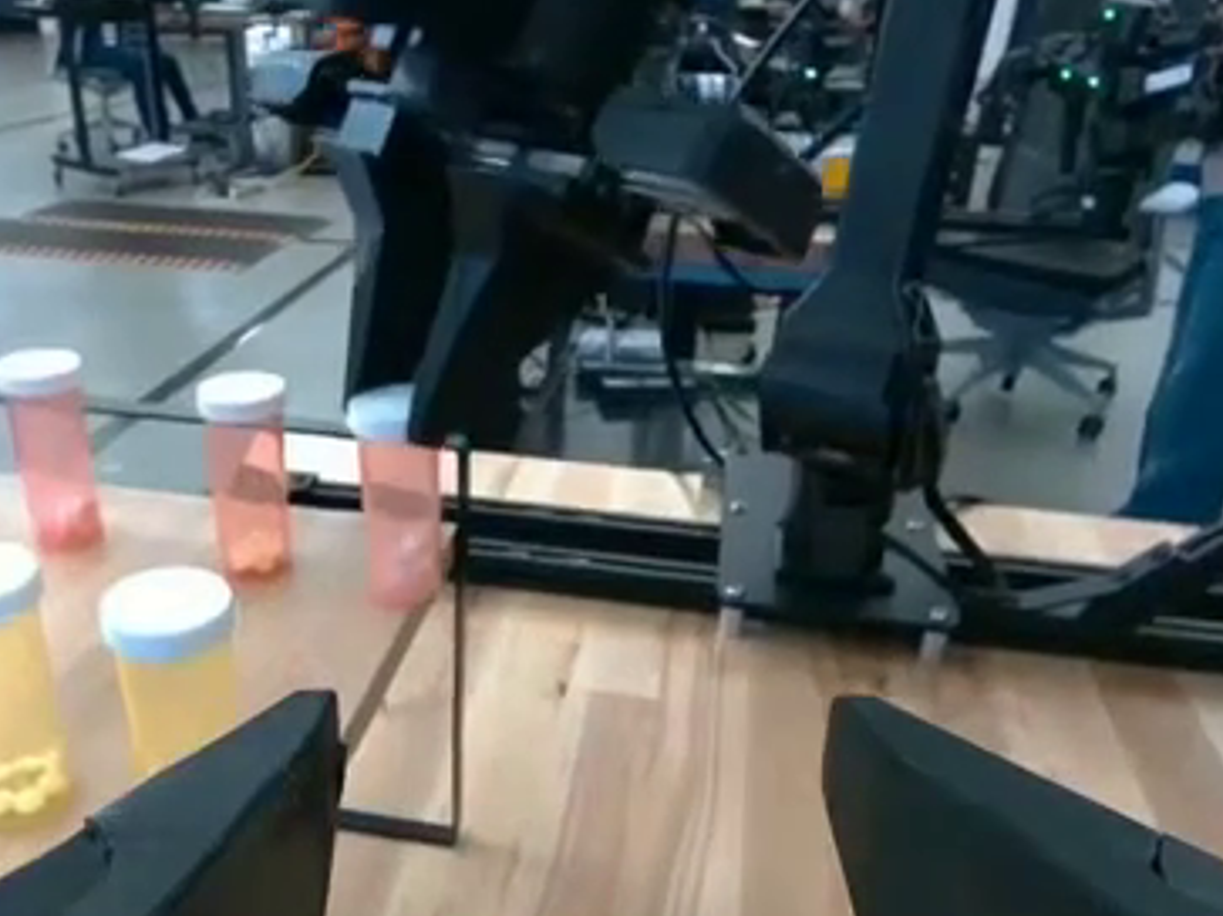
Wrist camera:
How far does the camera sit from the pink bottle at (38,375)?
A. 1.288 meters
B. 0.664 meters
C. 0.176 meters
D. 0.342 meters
D
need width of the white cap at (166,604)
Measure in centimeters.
2.6 centimeters
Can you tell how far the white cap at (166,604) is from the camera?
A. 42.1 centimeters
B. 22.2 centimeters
B
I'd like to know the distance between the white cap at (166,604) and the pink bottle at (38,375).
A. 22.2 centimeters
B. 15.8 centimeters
B
